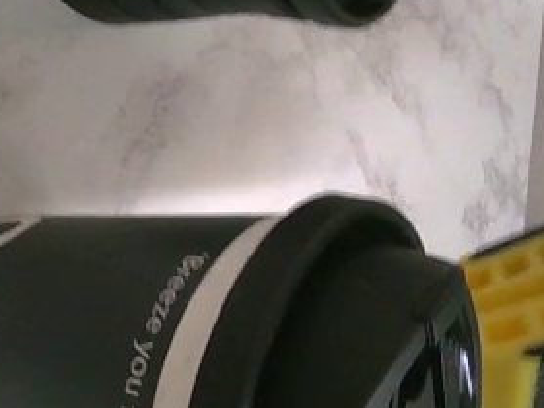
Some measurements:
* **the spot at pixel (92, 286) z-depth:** 139mm.
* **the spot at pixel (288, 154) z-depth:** 334mm.
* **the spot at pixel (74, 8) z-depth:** 219mm.
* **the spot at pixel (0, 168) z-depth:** 200mm.
